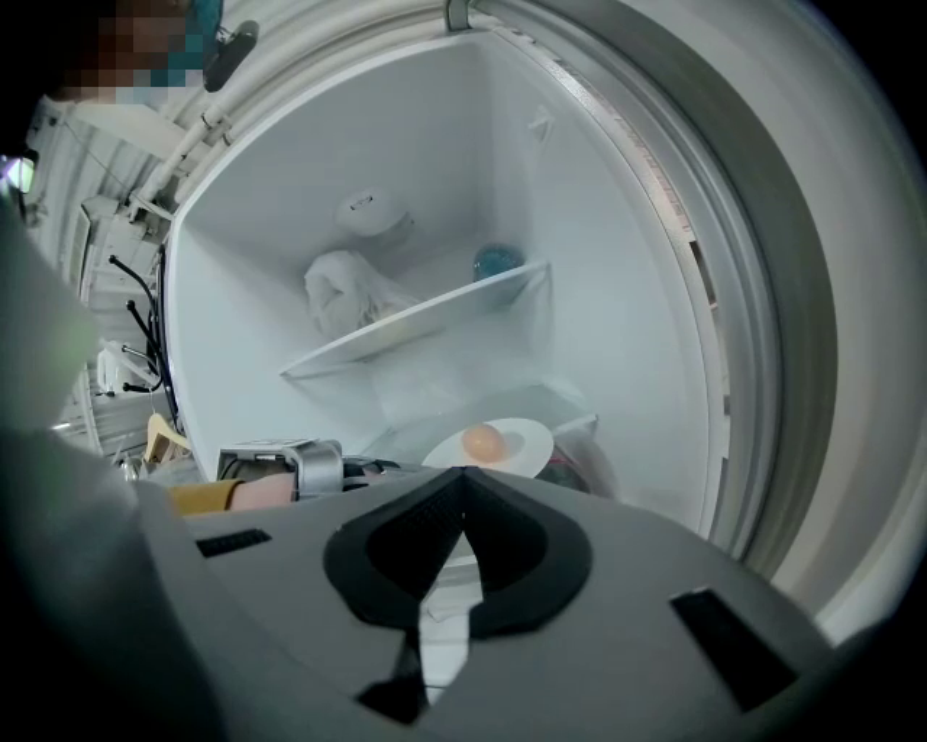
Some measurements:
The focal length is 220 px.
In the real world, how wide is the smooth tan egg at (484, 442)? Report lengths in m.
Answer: 0.048m
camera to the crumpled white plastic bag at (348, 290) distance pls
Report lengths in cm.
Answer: 35.6cm
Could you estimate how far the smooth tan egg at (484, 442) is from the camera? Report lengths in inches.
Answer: 8.9in
